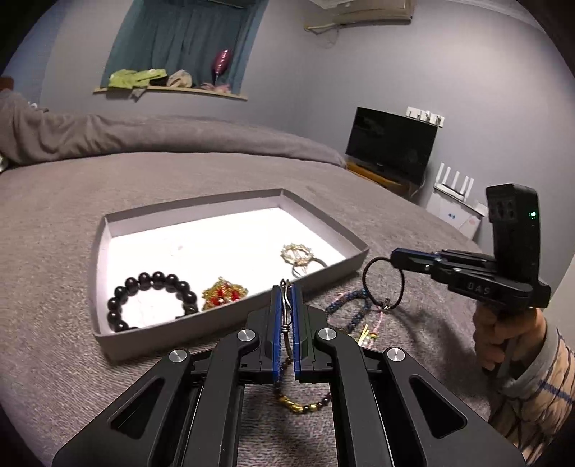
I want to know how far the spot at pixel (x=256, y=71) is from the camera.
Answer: It's about 184.6 centimeters away.
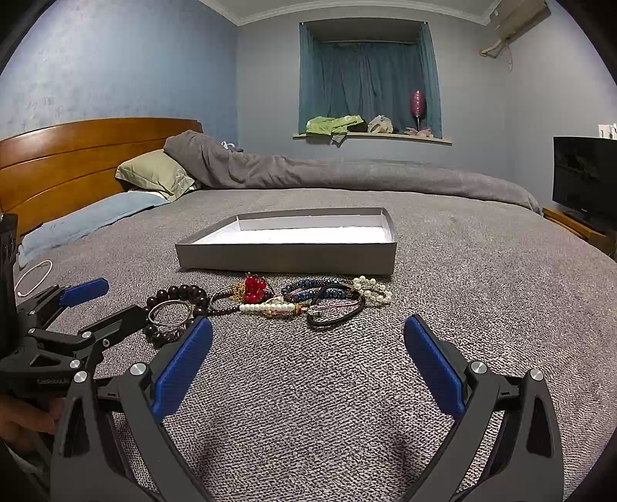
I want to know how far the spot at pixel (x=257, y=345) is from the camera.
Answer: It's about 17.1 centimeters away.
